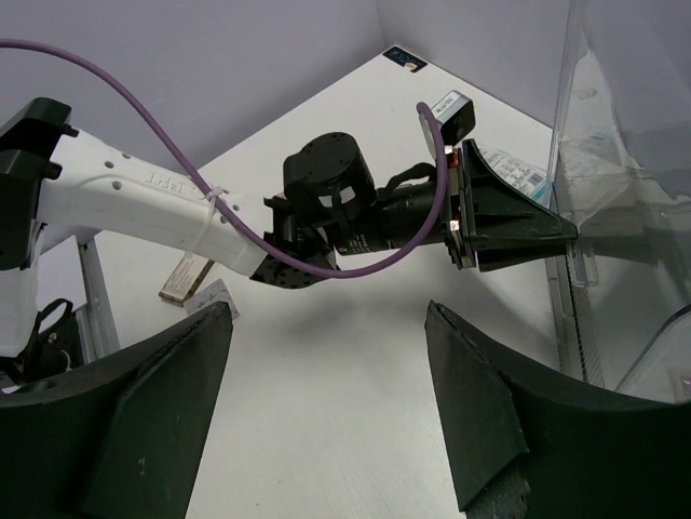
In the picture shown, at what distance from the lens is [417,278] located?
53.9 cm

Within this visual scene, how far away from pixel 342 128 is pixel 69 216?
0.52 m

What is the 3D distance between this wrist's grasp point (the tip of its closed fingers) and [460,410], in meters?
0.06

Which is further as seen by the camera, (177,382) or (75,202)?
(75,202)

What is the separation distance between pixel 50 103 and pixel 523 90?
59.0 centimetres

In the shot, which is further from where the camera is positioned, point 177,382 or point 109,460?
point 177,382

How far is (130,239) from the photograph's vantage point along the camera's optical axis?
2.446 ft

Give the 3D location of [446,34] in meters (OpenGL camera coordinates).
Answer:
(0.167, 0.386, -0.698)

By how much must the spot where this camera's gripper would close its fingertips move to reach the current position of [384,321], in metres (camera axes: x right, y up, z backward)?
(0.054, -0.051, -0.369)

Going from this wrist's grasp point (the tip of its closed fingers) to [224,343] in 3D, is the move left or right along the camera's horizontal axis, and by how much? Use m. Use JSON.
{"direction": "left", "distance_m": 0.035}

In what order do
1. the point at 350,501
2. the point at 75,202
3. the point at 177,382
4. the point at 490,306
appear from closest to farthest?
1. the point at 177,382
2. the point at 75,202
3. the point at 350,501
4. the point at 490,306

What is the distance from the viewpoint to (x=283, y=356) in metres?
0.53

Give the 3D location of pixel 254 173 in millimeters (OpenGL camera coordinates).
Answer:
(-163, 164, -750)

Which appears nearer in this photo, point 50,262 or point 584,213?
point 584,213

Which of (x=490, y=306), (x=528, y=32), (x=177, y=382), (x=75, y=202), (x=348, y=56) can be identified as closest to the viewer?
(x=177, y=382)

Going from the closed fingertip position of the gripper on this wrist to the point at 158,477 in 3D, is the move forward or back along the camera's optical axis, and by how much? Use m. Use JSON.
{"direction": "back", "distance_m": 0.057}

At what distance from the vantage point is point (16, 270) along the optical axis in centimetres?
37.4

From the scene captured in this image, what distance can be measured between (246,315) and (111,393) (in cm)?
51.8

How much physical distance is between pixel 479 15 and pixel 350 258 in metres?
0.40

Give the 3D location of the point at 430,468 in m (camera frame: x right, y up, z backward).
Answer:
(0.083, -0.200, -0.415)

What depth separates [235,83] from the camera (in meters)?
0.78

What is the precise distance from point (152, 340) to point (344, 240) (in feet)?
0.95

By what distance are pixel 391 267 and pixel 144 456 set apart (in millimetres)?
485

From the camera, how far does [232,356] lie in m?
0.55

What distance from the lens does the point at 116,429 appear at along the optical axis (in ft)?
0.25

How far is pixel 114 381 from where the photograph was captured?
3.12 inches

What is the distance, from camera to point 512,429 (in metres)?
0.07
